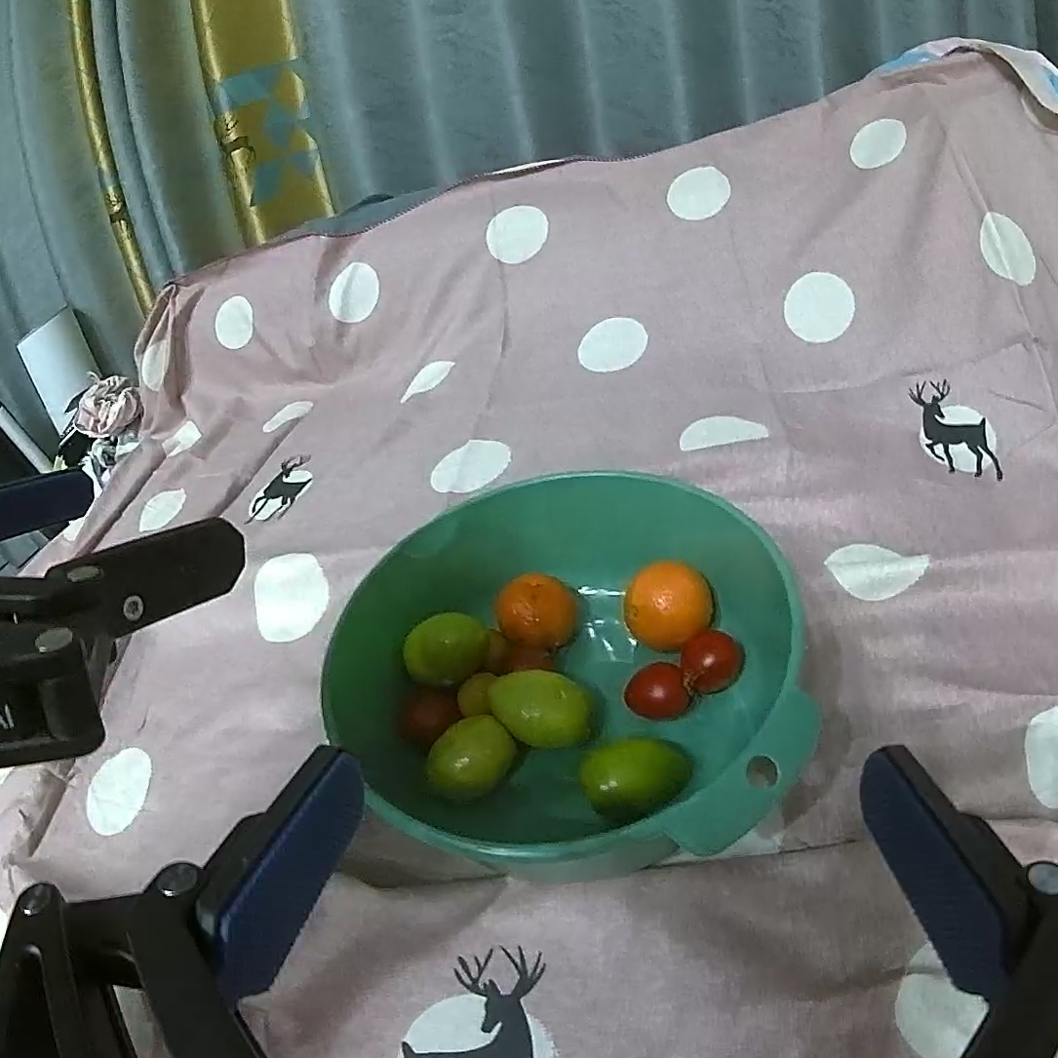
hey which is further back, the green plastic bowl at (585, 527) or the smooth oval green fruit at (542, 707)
The green plastic bowl.
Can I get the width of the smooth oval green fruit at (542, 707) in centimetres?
Approximately 4.6 cm.
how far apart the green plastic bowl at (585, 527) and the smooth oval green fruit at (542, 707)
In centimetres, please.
Approximately 10.8 cm.
